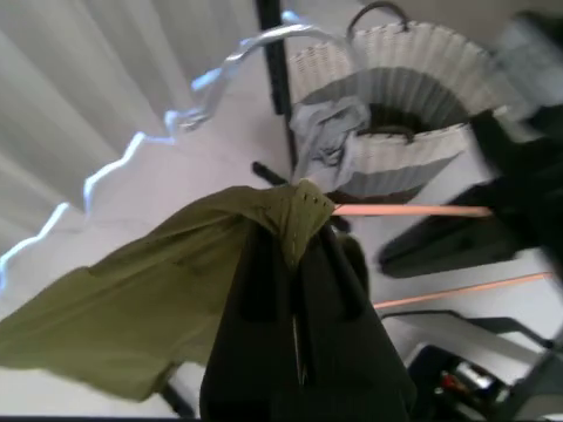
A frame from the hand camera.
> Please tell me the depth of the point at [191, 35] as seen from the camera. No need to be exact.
approximately 1.3m
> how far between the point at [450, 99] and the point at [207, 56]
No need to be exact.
approximately 0.9m
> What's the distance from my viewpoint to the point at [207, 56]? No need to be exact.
approximately 1.5m
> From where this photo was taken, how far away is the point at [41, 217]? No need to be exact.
approximately 1.3m
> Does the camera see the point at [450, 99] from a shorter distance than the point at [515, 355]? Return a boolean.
false
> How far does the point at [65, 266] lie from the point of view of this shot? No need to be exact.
approximately 1.3m
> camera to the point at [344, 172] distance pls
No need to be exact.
approximately 0.9m
